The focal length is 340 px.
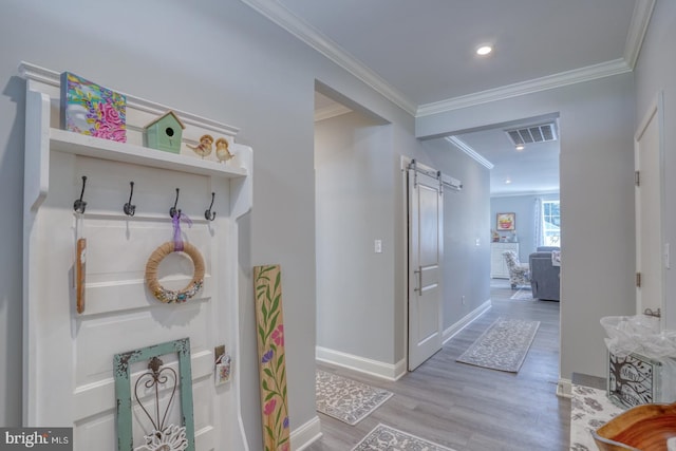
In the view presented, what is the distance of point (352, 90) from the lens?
271 centimetres

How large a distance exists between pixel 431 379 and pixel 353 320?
0.91m

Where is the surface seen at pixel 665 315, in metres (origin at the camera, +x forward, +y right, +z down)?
(1.68, 1.61, 0.44)

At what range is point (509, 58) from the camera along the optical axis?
2.61m

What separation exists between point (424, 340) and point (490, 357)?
797 mm

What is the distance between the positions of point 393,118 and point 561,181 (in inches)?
60.8

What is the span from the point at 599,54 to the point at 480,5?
1.23 metres

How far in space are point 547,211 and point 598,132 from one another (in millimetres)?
8785

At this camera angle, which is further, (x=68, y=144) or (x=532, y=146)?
(x=532, y=146)

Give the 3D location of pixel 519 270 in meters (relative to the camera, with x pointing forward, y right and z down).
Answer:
(8.30, 4.41, 1.10)

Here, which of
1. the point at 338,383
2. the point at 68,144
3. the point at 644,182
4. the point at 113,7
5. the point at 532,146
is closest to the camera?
the point at 68,144

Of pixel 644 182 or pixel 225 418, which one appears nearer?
pixel 225 418

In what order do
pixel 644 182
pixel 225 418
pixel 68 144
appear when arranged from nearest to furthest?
1. pixel 68 144
2. pixel 225 418
3. pixel 644 182

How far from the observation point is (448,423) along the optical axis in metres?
2.46

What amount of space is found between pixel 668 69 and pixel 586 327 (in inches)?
79.1

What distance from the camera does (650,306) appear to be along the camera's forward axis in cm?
219

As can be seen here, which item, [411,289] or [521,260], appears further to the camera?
[521,260]

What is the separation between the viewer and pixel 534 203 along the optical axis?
34.0ft

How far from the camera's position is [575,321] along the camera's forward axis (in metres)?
2.82

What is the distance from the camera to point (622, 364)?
123 cm

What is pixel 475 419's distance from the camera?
2.50m

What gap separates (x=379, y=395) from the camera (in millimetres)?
2871

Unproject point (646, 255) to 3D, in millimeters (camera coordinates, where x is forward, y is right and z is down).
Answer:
(2258, 2045, 196)
